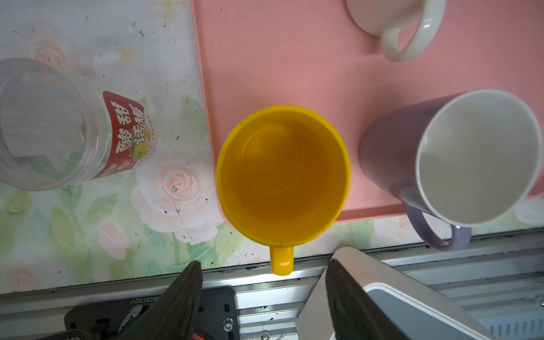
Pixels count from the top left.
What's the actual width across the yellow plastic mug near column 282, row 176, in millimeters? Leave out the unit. 80
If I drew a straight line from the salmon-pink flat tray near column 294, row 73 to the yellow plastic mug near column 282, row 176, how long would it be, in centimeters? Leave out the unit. 10.3
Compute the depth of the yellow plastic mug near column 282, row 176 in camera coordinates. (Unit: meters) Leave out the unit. 0.211
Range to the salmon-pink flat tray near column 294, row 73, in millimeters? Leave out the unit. 201
